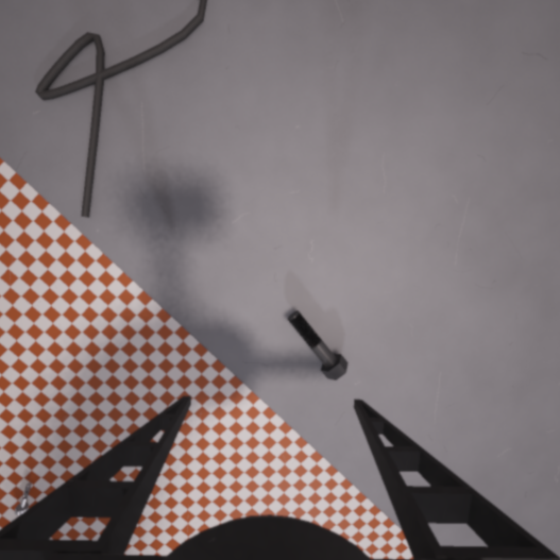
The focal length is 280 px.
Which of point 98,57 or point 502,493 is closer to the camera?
point 98,57

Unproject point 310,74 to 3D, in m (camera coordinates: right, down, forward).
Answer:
(0.019, -0.124, 0.168)

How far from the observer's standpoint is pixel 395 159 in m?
0.179

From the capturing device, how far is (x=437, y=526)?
22.5 cm

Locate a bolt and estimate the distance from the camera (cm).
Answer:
[23,501], 19.3 cm

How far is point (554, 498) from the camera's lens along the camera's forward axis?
22.8 cm

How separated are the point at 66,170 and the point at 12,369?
0.135 meters

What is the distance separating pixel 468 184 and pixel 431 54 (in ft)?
0.270

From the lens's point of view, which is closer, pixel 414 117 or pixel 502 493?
pixel 414 117

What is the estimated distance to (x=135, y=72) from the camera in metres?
0.162

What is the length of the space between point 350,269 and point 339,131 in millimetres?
88

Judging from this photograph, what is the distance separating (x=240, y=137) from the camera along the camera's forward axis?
171 mm

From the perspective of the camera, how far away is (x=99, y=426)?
0.635 ft

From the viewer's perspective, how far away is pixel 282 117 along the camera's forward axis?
0.170 meters

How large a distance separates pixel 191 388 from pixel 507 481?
0.836 feet

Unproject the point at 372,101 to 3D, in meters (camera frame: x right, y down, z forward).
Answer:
(0.057, -0.111, 0.172)

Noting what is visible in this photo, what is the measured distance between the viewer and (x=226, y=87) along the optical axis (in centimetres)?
16.6
